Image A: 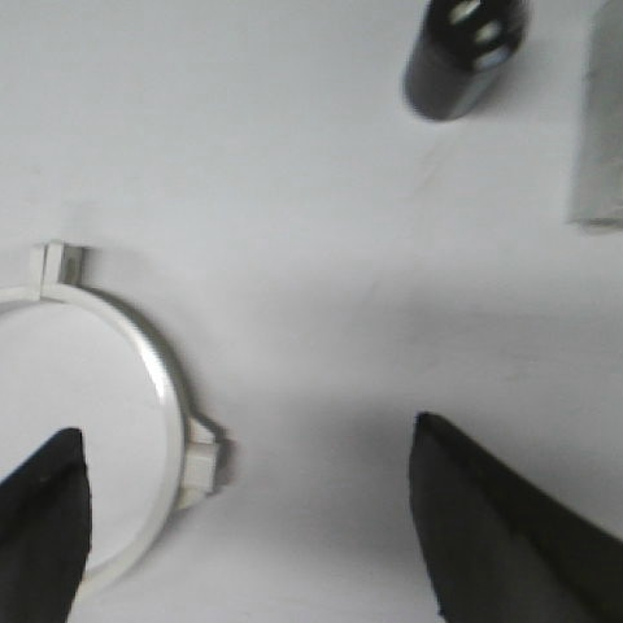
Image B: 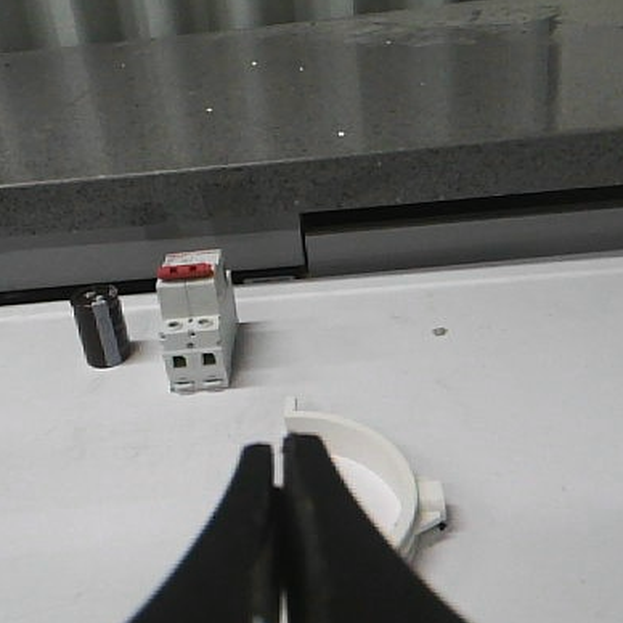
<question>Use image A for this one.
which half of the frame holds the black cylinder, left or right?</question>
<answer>right</answer>
